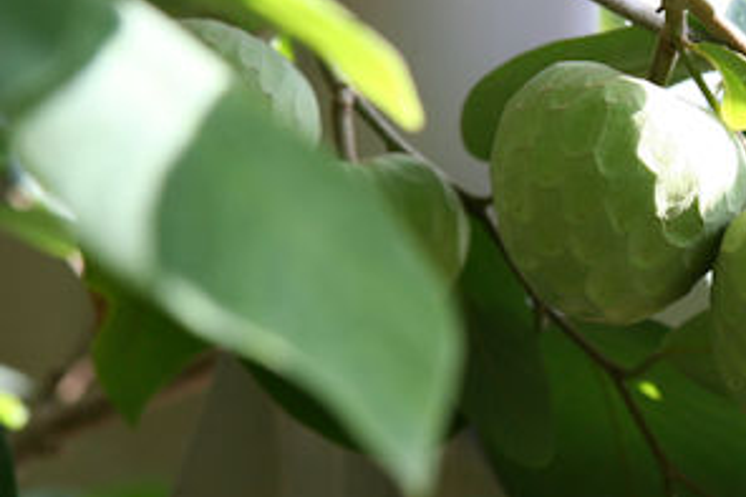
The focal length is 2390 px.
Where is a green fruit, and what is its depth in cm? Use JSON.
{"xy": [613, 190], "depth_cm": 72.3}
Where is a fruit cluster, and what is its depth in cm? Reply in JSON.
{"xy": [694, 215], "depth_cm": 73.3}
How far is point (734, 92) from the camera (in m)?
0.755
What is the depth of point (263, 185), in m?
0.441
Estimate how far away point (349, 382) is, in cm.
41.8
